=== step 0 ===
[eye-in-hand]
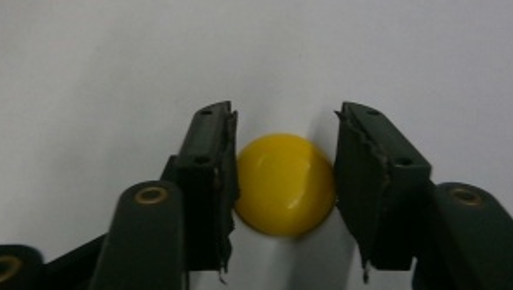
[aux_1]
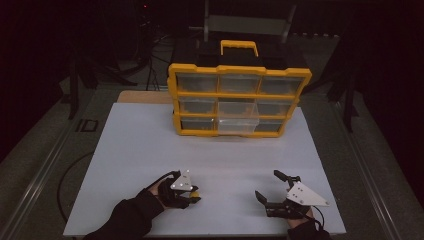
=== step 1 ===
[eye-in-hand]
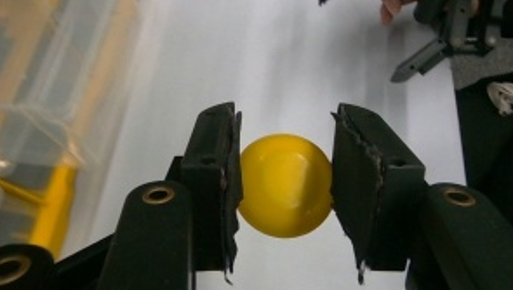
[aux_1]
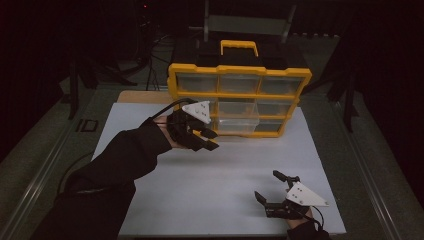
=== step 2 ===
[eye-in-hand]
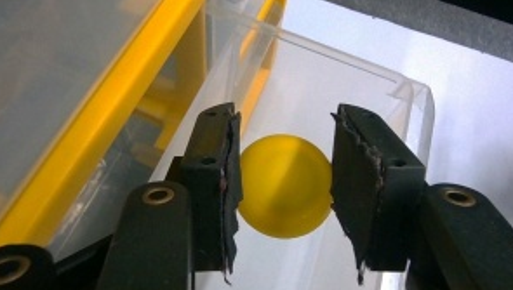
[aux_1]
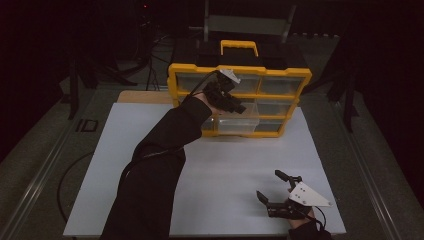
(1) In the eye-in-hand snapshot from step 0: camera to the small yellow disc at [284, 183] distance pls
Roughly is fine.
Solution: 89 mm
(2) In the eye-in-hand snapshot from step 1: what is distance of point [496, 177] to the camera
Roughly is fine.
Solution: 378 mm
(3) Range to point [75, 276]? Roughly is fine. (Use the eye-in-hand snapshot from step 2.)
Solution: 64 mm
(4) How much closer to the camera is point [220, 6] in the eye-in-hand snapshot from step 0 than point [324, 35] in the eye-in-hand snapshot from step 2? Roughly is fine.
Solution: 275 mm
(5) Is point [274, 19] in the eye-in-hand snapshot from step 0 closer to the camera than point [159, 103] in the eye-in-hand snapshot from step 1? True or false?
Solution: true
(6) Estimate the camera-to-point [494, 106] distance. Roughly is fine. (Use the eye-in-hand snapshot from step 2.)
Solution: 386 mm
